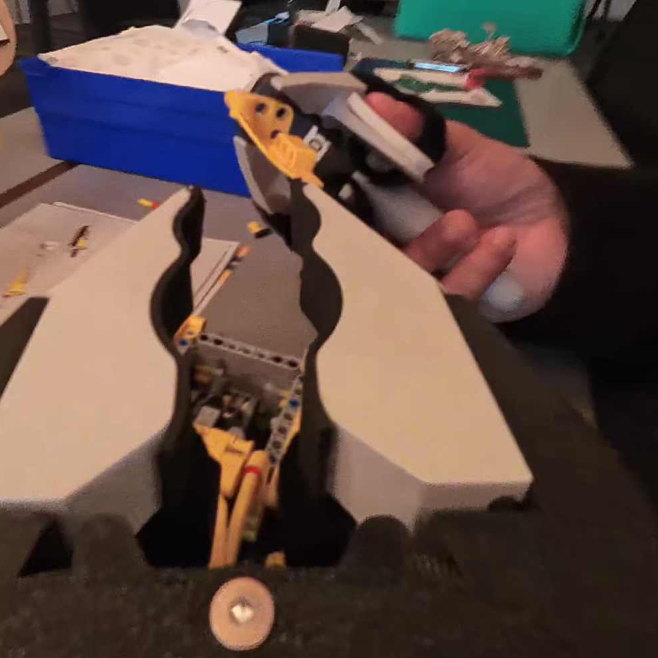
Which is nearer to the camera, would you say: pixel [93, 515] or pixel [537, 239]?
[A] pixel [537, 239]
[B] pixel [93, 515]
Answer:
[B] pixel [93, 515]
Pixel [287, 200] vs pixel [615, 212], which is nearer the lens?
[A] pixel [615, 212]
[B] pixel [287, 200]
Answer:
[B] pixel [287, 200]
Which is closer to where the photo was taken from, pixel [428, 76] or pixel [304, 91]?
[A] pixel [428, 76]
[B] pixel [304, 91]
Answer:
[B] pixel [304, 91]
